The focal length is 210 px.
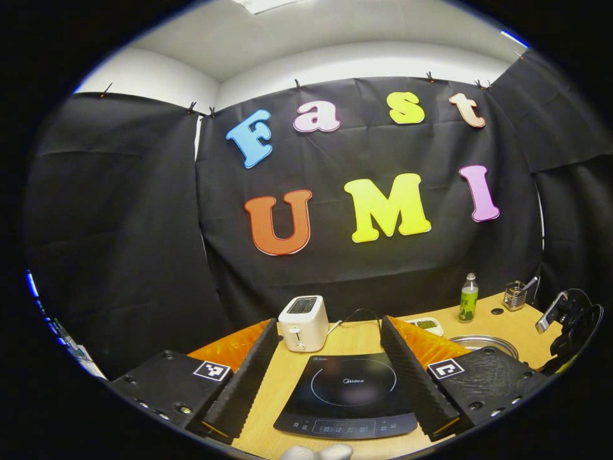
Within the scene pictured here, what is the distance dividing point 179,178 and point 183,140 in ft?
0.835

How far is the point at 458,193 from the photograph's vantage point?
2.253ft

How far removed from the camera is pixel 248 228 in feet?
2.946

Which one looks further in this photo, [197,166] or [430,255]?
[197,166]

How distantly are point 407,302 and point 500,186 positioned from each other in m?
0.765

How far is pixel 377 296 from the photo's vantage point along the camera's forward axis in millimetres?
788

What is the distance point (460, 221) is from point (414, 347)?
0.857 metres

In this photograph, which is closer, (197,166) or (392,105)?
(392,105)

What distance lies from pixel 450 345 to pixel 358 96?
1.082 metres

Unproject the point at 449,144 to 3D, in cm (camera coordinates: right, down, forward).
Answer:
(62.0, -44.9, 67.1)

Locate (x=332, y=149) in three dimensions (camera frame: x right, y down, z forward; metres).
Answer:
(0.104, -0.393, 0.807)

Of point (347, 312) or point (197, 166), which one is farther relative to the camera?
point (197, 166)

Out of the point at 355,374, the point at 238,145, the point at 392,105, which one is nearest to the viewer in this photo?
the point at 355,374

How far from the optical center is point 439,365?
0.057 m

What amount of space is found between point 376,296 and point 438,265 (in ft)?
1.034

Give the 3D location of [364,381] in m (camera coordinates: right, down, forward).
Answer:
(0.115, 0.385, 0.321)

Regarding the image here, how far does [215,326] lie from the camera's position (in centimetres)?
84.0

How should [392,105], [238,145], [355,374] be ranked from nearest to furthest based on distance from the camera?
[355,374] < [392,105] < [238,145]

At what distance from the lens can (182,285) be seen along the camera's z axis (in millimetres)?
760

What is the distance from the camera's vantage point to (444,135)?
2.223 feet

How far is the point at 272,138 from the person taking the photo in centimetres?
86.3

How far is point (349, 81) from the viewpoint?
0.772m

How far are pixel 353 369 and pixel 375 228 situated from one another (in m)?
0.594
